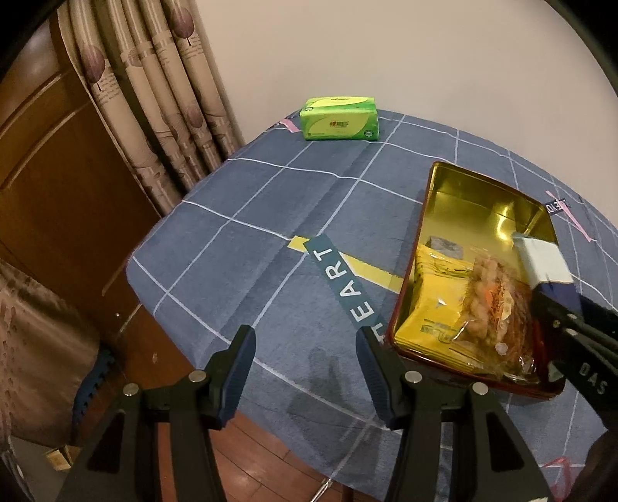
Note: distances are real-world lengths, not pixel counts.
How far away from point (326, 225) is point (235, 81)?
2.269 feet

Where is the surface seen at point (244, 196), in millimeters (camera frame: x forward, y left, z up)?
(321, 86, 99)

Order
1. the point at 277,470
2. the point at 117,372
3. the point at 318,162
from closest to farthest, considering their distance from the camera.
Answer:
the point at 318,162 → the point at 277,470 → the point at 117,372

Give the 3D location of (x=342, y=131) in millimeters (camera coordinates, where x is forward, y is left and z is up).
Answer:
(359, -64, 233)

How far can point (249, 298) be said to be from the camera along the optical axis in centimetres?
22.6

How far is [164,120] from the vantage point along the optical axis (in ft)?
1.75

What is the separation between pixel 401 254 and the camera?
230 mm

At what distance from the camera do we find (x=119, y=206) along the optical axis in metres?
0.61

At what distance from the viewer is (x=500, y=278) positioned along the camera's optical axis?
13.6 cm

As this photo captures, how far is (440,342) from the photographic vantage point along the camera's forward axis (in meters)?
0.14

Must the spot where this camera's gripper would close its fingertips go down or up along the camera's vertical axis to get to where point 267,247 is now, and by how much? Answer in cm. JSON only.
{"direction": "up", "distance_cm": 5.6}

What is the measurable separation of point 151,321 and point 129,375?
0.849 ft

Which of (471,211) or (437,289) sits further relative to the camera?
(471,211)

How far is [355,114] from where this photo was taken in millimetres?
328

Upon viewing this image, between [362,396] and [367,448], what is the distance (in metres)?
0.04

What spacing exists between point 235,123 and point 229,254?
0.73 metres

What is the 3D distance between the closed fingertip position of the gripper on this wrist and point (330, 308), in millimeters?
81

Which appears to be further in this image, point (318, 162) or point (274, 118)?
point (274, 118)

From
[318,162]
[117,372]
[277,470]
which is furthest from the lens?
[117,372]

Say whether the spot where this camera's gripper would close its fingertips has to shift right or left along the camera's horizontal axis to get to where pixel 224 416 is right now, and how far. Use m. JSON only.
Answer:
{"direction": "left", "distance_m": 0.026}

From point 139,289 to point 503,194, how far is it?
487 millimetres

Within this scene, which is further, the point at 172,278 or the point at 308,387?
the point at 172,278

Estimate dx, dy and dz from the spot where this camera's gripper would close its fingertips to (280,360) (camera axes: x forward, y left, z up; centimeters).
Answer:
(5.7, 2.0, -4.4)

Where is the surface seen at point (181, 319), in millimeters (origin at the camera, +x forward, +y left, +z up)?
(224, 132, -56)

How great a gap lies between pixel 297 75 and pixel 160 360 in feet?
3.42

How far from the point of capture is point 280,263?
0.798ft

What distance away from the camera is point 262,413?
0.542 ft
